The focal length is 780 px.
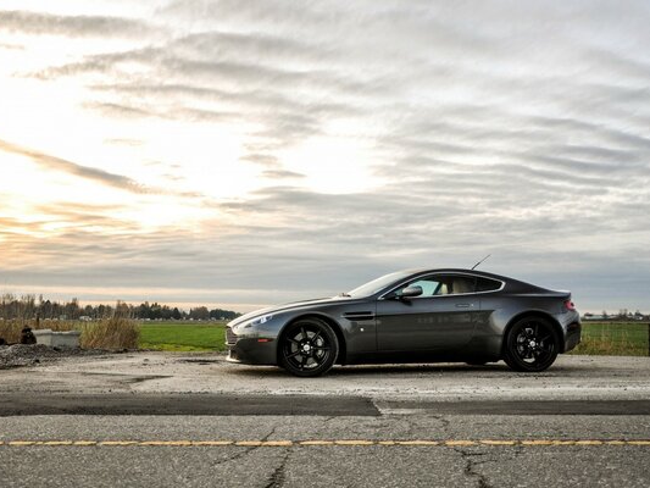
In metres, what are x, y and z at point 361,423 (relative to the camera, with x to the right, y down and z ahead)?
(0.30, 1.48, 6.43)

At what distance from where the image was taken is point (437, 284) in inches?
467

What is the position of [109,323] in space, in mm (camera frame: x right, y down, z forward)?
(-6409, 2373, 23070)

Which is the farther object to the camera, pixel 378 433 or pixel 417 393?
pixel 417 393

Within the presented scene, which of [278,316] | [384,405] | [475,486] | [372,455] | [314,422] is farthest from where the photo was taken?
[278,316]

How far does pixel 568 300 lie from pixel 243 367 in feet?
17.6

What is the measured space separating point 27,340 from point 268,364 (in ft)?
37.2

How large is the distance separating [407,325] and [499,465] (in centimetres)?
651

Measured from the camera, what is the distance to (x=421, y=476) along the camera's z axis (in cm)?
453

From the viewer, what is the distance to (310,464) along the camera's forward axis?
4847 millimetres

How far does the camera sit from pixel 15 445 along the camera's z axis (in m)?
5.40

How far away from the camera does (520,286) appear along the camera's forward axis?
39.6 feet

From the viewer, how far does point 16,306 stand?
79.1 feet

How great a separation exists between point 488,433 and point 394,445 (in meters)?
0.90

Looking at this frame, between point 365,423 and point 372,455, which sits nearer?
point 372,455

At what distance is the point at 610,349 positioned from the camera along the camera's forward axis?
904 inches

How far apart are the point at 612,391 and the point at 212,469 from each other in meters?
5.81

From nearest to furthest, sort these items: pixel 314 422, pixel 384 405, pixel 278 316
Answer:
pixel 314 422
pixel 384 405
pixel 278 316

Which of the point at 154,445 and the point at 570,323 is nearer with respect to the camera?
the point at 154,445

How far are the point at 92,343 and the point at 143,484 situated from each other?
18818mm

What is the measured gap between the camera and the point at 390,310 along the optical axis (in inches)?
447

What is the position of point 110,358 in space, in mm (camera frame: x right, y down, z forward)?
(-4723, 2510, 17096)

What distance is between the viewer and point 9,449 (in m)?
5.27
